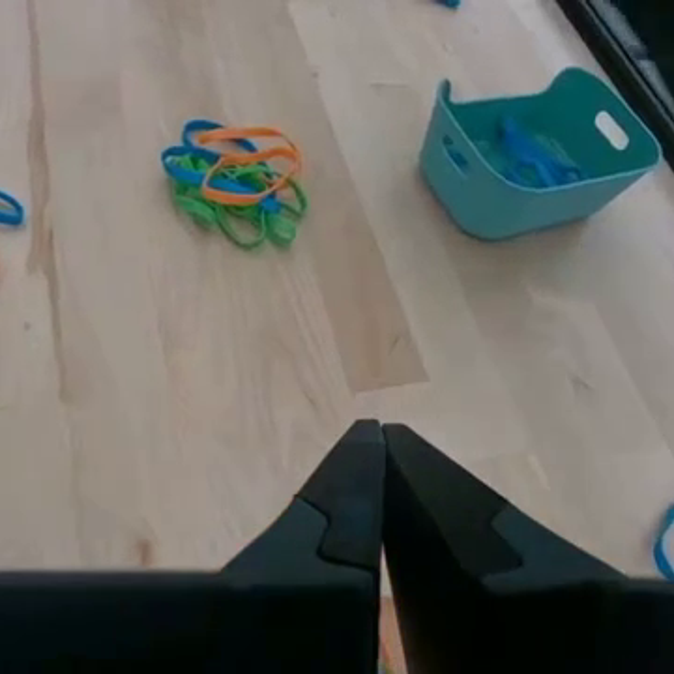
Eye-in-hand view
**Left/right offset of the teal basket near [498, 208] with respect to the end effector?**
right 9.3 centimeters

